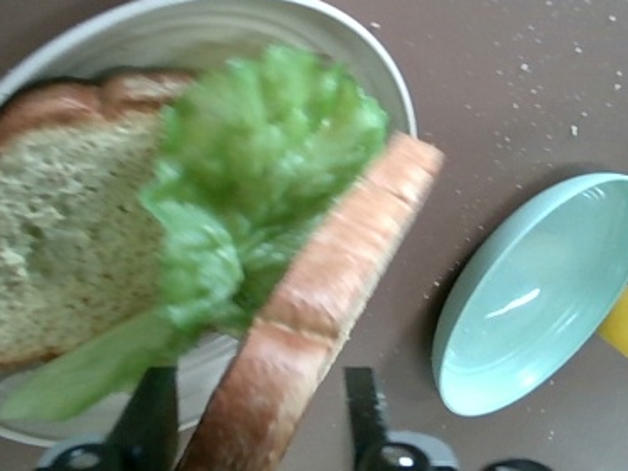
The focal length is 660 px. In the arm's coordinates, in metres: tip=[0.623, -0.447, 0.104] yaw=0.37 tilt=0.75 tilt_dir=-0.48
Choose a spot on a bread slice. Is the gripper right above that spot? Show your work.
Bread slice: pixel (46, 250)
Spot straight below the gripper: (211, 329)
Error right in the picture ≈ -0.031 m
Error up in the picture ≈ 0.002 m
Picture right, in the arm's axes = (cos(yaw), sin(yaw)) = (cos(0.37), sin(0.37)) = (0.932, 0.362)
Picture up, in the arm's axes = (-sin(yaw), cos(yaw)) = (-0.362, 0.932)
Move = error right × picture right + error up × picture up = -0.031 × (0.932, 0.362) + 0.002 × (-0.362, 0.932) = (-0.030, -0.009) m
Goal = tip + move = (0.623, -0.447) + (-0.030, -0.009) = (0.593, -0.456) m
Length of the move = √((-0.030)² + (-0.009)²) = 0.031 m
Lined up (within 0.02 m)? 0.031 ≥ 0.02, so no
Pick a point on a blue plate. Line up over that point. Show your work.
Blue plate: pixel (544, 279)
Spot straight below the gripper: (211, 329)
Error right in the picture ≈ 0.277 m
Error up in the picture ≈ -0.205 m (measured parallel to the ground, though from here the point appears above the landing spot)
Picture right, in the arm's axes = (cos(yaw), sin(yaw)) = (cos(0.37), sin(0.37)) = (0.932, 0.362)
Picture up, in the arm's axes = (-sin(yaw), cos(yaw)) = (-0.362, 0.932)
Move = error right × picture right + error up × picture up = 0.277 × (0.932, 0.362) + (-0.205) × (-0.362, 0.932) = (0.332, -0.091) m
Goal = tip + move = (0.623, -0.447) + (0.332, -0.091) = (0.955, -0.538) m
Length of the move = √(0.332² + (-0.091)²) = 0.344 m
Lined up before moving (within 0.02 m)? 0.344 ≥ 0.02, so no
